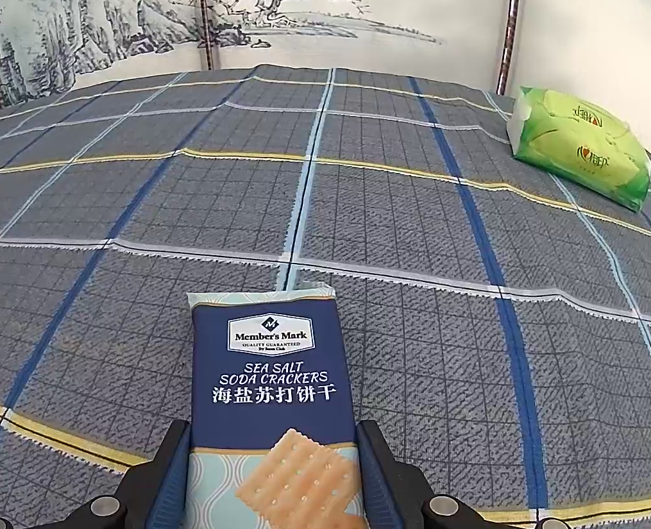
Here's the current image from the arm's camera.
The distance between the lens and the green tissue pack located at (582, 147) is 0.274 meters.
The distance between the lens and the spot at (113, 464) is 0.107 meters.
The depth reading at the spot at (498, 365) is 0.150 meters.
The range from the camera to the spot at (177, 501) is 0.083 meters.
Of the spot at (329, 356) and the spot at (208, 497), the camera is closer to the spot at (208, 497).
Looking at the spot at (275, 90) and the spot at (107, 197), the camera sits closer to the spot at (107, 197).
